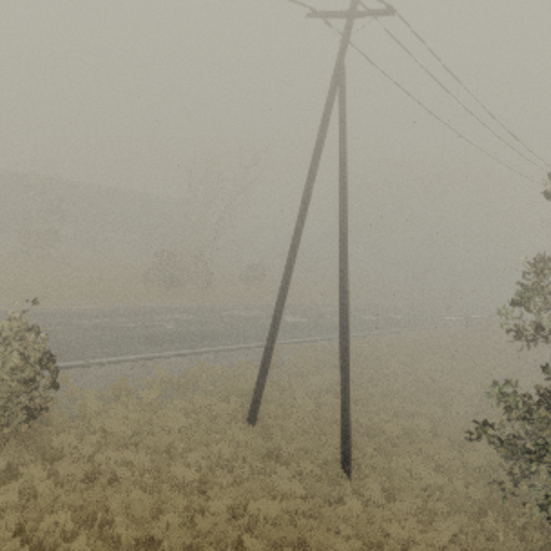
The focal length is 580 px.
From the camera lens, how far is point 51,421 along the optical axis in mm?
14725

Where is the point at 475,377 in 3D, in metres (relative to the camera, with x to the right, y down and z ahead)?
(9.50, 4.88, 27.60)

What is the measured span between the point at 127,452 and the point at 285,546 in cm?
454

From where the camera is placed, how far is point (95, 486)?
1242 cm

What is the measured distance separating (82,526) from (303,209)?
31.1ft

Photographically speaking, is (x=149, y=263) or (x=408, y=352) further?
(x=149, y=263)

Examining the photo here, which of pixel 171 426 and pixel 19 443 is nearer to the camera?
pixel 19 443

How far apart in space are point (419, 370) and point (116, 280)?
63.7 ft

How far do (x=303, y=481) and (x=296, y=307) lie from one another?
82.2 feet

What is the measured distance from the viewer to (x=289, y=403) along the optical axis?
1985 cm

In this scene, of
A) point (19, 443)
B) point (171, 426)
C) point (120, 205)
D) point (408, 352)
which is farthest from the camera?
point (120, 205)

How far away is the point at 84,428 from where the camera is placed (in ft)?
48.8

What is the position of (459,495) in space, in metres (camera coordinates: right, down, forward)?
(4.54, 5.45, 14.35)

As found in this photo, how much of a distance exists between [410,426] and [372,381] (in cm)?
479

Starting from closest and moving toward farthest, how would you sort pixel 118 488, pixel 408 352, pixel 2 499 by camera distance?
pixel 2 499 → pixel 118 488 → pixel 408 352

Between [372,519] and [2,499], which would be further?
[372,519]

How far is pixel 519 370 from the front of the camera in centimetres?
3159

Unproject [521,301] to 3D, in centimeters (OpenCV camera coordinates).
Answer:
(475, 52, 1128)

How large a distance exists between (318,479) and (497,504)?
471 cm
